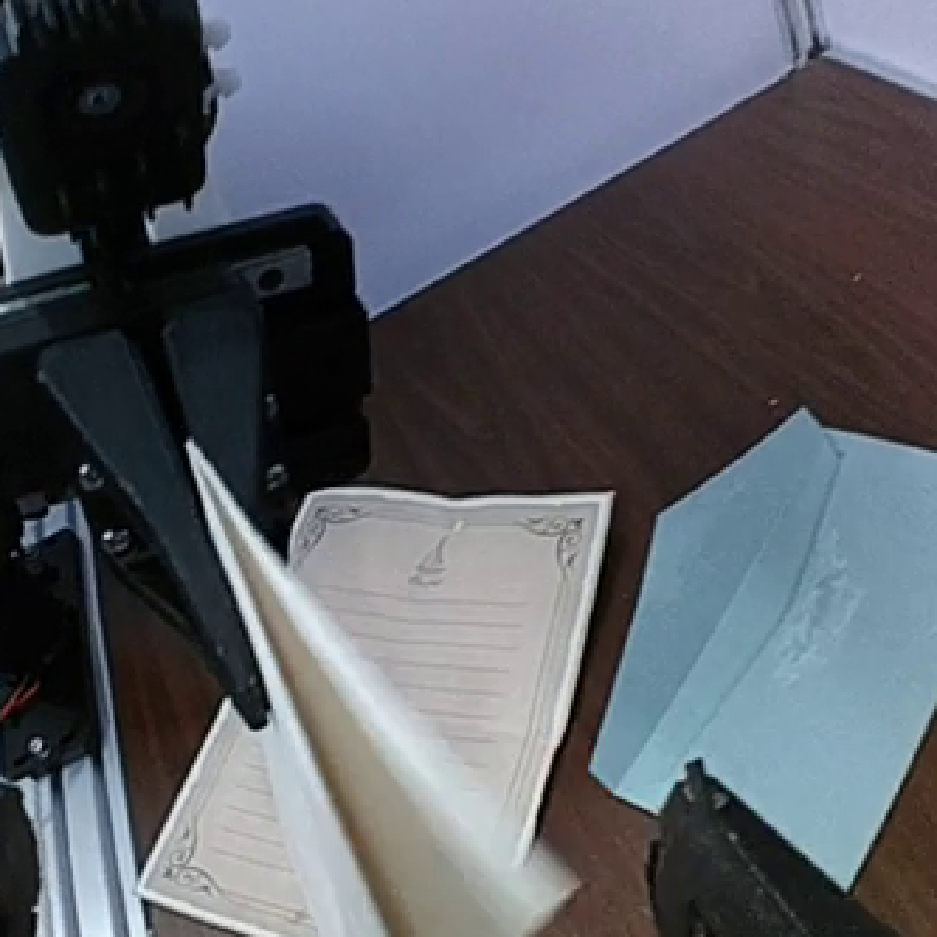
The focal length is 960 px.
Q: Would the light blue envelope near (814, 578) need to move right to be level horizontally with the gripper, the gripper staying put? (yes/no)
A: no
Q: Say the robot moves its gripper 40 cm forward in the direction it's pointing. Would the fingertips end up past where they'd be level with the light blue envelope near (814, 578)? (yes/no)
A: yes
